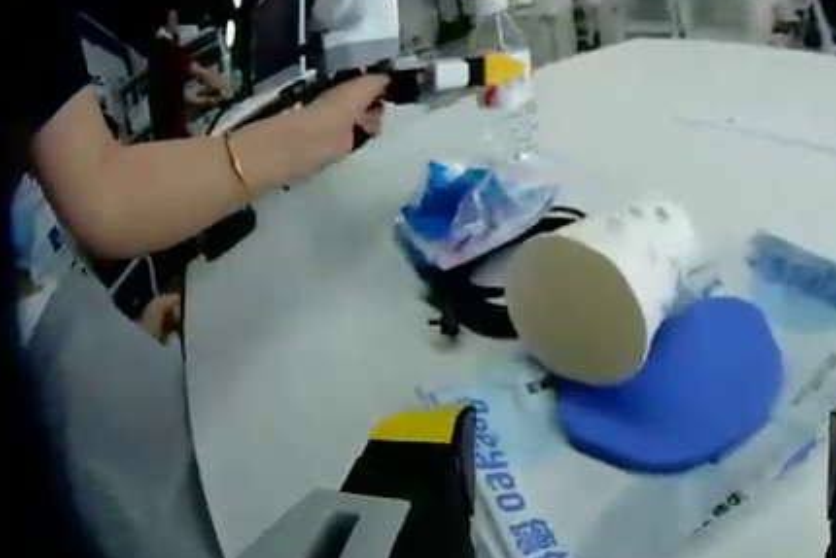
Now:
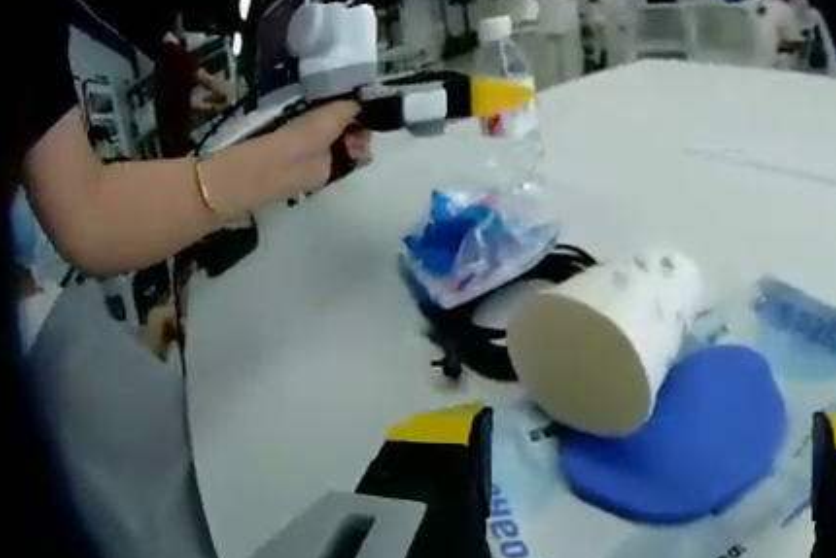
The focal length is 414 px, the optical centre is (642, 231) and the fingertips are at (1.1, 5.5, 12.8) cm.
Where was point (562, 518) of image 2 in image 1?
[559, 469]
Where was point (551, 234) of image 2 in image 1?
[547, 196]
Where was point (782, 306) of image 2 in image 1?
[776, 260]
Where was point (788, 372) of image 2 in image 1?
[783, 323]
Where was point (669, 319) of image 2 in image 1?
[664, 264]
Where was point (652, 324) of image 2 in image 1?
[647, 265]
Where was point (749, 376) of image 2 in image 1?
[744, 326]
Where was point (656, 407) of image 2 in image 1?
[651, 353]
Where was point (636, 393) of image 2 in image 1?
[632, 338]
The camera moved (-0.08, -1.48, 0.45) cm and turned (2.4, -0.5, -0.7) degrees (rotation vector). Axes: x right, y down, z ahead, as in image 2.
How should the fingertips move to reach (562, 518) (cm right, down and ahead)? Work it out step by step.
Same point in image 1: (559, 469)
Lens distortion: too large to triangulate
Depth ≈ 13.7 cm
Right of the camera ≈ -3.2 cm
Down from the camera ≈ 11.7 cm
Offset = (right, down, depth) − fingertips = (-3.2, 11.7, 13.7) − (1.1, 5.5, 12.8) = (-4.3, 6.2, 0.9) cm
Between the fingers? no
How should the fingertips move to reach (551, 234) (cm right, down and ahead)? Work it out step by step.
Same point in image 1: (547, 196)
Lens distortion: small
Corrected for the turn = (547, 196) rotated by (-2.4, 0.5, 0.7) degrees = (551, 212)
Disparity in y = 212 − 234 = -22 px
Pixels from centre = 212 − 231 = -19 px
Depth = (focal length × move down − pixels from centre × move ahead) ÷ disparity = (414 × (-1.48) − (-19) × 0.45) ÷ (-22) = (-612.72 − (-8.55)) ÷ (-22) = -604.17 ÷ (-22) = 27.5 cm
Right of the camera = (x − centre x) × depth ÷ focal length = (551 − 642) × 27.5 ÷ 414 = -6.0 cm
Down from the camera = (y − centre y) × depth ÷ focal length = (234 − 231) × 27.5 ÷ 414 = 0.2 cm
Offset = (right, down, depth) − fingertips = (-6.0, 0.2, 27.5) − (1.1, 5.5, 12.8) = (-7.1, -5.3, 14.7) cm
Between the fingers? no
